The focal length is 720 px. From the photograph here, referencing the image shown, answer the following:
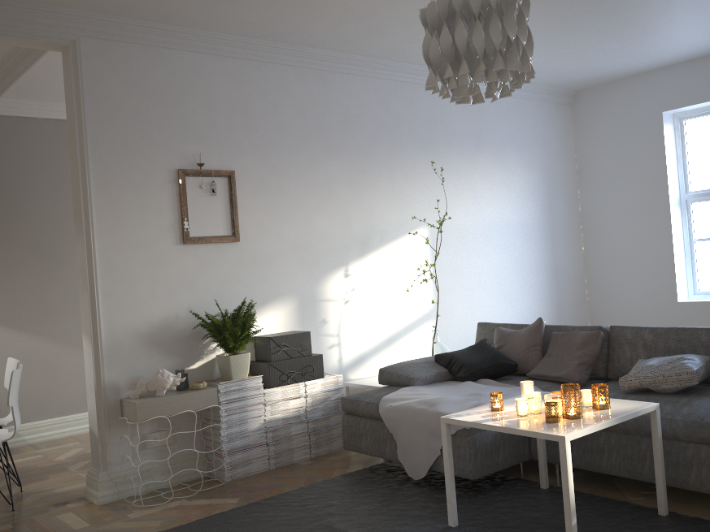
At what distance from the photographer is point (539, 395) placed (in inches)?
130

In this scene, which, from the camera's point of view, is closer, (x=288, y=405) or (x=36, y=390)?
(x=288, y=405)

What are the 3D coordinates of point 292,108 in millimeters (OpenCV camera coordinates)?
(-439, -1108, 5057)

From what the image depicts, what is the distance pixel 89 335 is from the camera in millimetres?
4133

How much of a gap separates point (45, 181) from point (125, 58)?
7.14ft

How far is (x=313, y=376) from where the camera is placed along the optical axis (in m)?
4.75

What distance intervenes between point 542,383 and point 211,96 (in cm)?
276

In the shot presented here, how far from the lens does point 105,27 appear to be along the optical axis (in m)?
4.21

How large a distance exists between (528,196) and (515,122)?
0.69m

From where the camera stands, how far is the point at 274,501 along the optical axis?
3864 mm

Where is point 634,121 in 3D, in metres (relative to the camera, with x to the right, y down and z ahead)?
(2.59, -1.34, 6.64)

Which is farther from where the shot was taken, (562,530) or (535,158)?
(535,158)

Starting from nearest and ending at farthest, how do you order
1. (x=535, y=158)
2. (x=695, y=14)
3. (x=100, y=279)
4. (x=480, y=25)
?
(x=480, y=25) → (x=100, y=279) → (x=695, y=14) → (x=535, y=158)

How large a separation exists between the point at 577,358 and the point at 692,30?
2.76 m

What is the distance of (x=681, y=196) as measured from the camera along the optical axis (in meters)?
6.56

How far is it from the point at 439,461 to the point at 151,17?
304 centimetres

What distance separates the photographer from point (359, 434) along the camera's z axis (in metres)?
4.35

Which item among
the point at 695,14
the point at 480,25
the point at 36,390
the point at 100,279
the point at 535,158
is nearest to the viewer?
the point at 480,25

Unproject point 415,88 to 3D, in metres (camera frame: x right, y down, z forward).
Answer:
(0.49, -1.44, 5.82)

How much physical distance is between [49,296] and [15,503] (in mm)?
2184

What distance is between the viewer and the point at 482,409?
3.39 metres

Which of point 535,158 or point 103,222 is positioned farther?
point 535,158

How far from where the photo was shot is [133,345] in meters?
4.27
